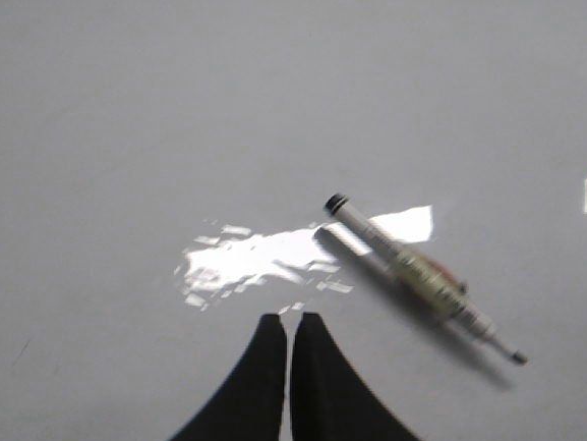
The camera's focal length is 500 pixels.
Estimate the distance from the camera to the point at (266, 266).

about 29.3 centimeters

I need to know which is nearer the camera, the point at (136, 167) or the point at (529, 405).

the point at (529, 405)

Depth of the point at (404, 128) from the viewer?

about 36.4 centimeters

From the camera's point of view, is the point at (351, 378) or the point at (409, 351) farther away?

the point at (409, 351)

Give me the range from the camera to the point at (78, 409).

about 24.3 centimeters

